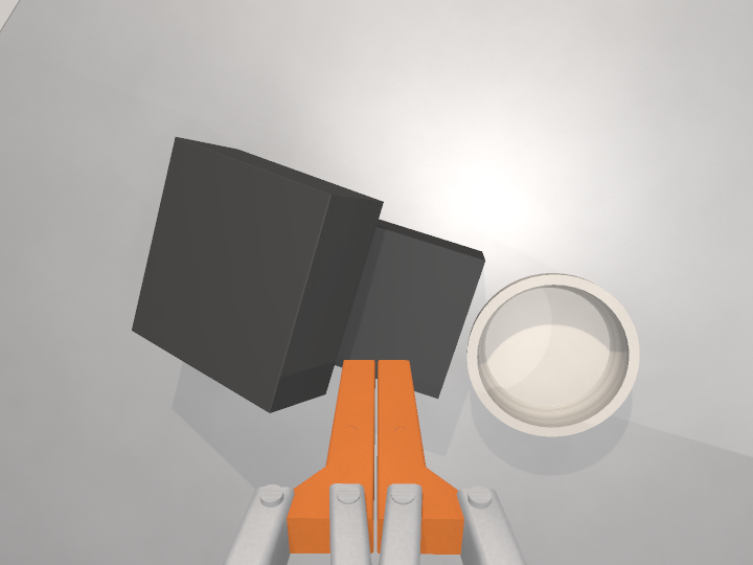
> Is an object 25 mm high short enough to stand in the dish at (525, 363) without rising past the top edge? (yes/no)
no
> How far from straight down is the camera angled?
approximately 12°
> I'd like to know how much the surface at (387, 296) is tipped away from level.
approximately 0°
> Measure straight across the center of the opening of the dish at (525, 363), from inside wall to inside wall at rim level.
approximately 68 mm
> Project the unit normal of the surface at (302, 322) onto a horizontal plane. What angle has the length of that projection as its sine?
approximately 65°
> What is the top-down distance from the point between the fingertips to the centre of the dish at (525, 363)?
approximately 74 mm
